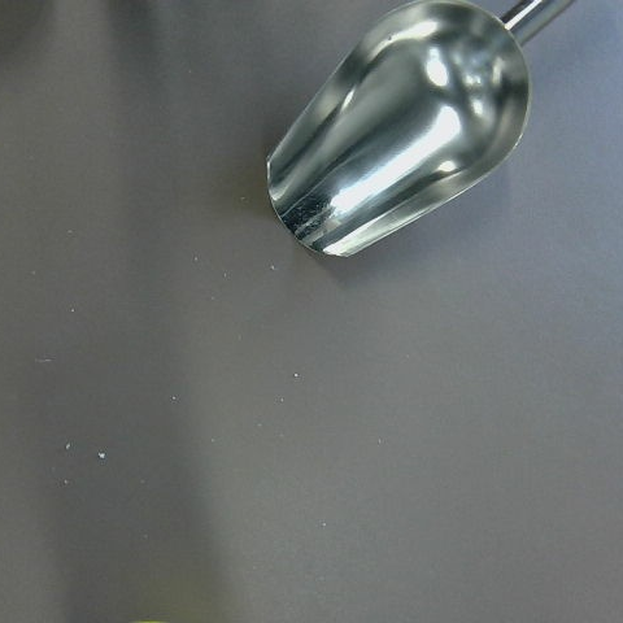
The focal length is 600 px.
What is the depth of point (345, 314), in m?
0.345
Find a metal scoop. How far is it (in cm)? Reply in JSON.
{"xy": [422, 110], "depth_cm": 32.0}
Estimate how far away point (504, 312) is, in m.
0.349
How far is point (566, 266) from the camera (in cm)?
35.1
